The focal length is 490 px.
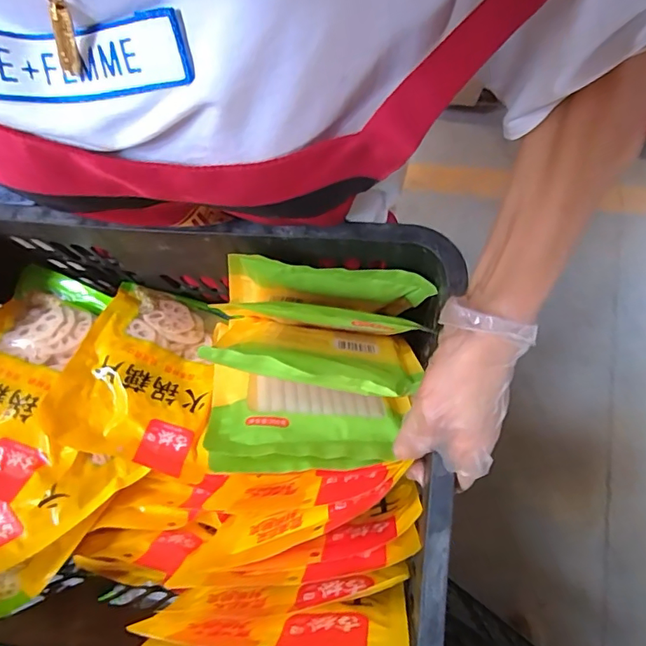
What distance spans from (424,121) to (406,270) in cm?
17.8

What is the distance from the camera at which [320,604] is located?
1.134ft

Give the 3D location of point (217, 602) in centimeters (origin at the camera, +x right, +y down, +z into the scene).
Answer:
(-7.7, 20.5, 36.0)

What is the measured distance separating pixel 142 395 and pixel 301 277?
7.28 inches

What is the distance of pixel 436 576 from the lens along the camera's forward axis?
0.989 feet

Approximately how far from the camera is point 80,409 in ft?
1.404

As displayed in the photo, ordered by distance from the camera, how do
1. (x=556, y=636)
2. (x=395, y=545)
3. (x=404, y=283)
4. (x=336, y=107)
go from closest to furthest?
(x=336, y=107), (x=395, y=545), (x=404, y=283), (x=556, y=636)

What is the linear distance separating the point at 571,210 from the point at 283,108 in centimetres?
18.2

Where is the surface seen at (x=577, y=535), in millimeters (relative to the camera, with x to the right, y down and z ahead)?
(688, 576, 1327)

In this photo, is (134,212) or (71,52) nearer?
(71,52)

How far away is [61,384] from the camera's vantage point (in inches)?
16.94

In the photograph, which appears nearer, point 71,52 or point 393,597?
point 71,52

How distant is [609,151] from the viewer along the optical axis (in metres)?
0.283

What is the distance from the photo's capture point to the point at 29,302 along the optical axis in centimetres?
49.2

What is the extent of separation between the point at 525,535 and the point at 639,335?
667 millimetres

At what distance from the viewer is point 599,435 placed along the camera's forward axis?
137.7cm

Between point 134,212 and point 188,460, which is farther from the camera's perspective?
point 188,460

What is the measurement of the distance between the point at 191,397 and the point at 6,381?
0.521 feet

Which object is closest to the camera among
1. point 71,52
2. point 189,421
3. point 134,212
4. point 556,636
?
point 71,52

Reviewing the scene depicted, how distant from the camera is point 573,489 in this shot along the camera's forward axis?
52.80 inches

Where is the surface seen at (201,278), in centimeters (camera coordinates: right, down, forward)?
(-12.0, -4.4, 48.4)

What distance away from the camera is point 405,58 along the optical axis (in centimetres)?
21.8

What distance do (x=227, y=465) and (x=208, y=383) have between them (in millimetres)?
126
